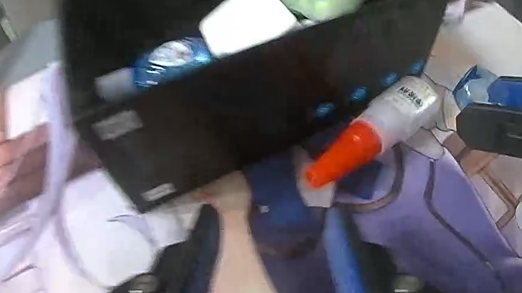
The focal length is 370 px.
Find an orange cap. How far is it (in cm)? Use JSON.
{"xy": [358, 145], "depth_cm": 16.1}
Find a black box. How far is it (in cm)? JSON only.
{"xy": [183, 134], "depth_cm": 13.7}
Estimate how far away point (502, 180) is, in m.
0.17
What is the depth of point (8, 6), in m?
0.32
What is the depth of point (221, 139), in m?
0.15
